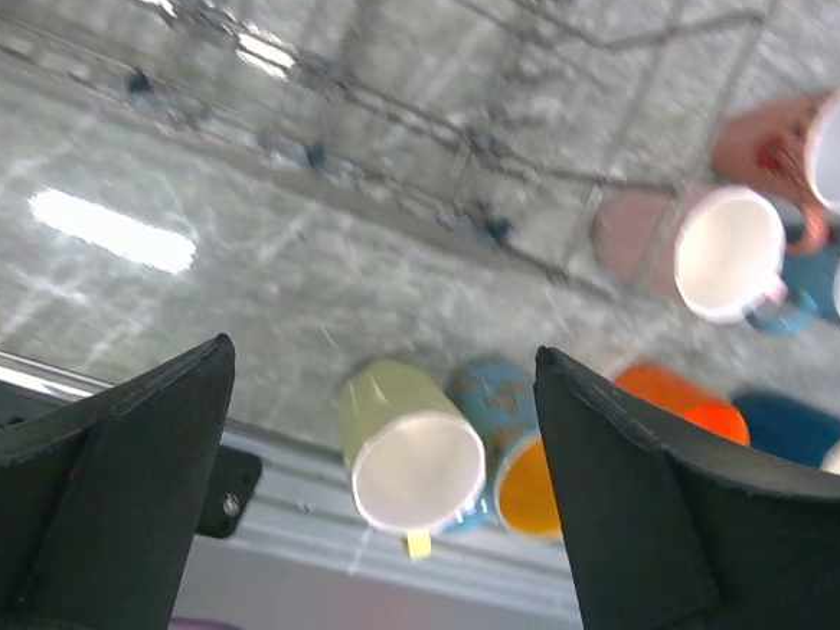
As a shutter curtain closes across the frame starting from the left, which is hidden last, the blue cup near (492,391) or the orange mug near (653,384)?
the orange mug
In top-left-origin pixel coordinates, is the y of the light blue mug near (829,280) minus the y of the blue cup negative or positive?
negative
If you cut the photo in half but wanted to keep the light blue mug near (829,280), which half would you keep, left or right?
right
Which side of the light blue mug near (829,280), right or left, should a spoon go if it must sit between the light blue mug near (829,280) and the orange mug near (653,384) in the picture?
left
